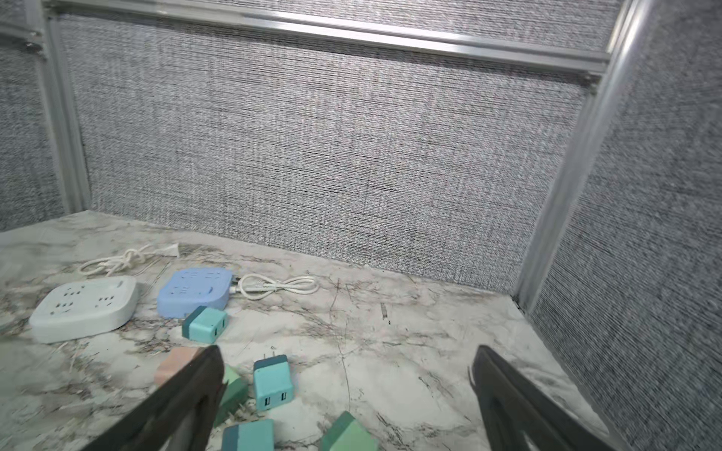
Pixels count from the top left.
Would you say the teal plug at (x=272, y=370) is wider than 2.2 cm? Yes.
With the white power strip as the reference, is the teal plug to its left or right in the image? Right.
